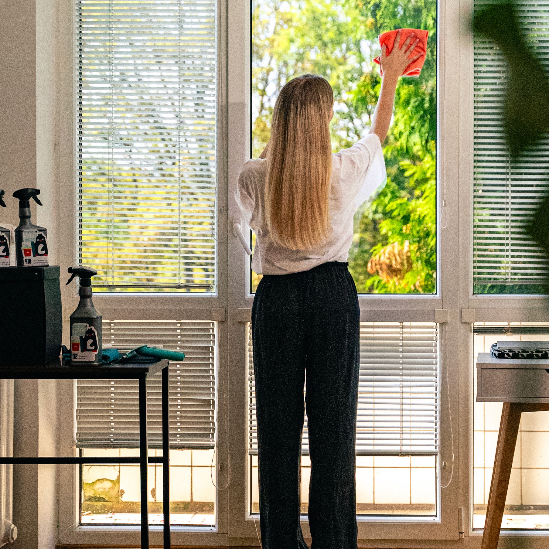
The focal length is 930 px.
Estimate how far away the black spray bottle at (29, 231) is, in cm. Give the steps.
Opposite edges: (28, 188), (32, 265)
True size ≈ 24.9 cm
Size in pixels = sqrt((32 - 28)^2 + (265 - 188)^2) = 77 px
Depth = focal length * true size / size in pixels = 930 * 24.9 / 77 = 300.7 cm
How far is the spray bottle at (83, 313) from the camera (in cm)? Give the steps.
Opposite edges: (85, 266), (86, 361)
True size ≈ 28.7 cm
Size in pixels = sqrt((86 - 85)^2 + (361 - 266)^2) = 95 px
Depth = focal length * true size / size in pixels = 930 * 28.7 / 95 = 281.0 cm
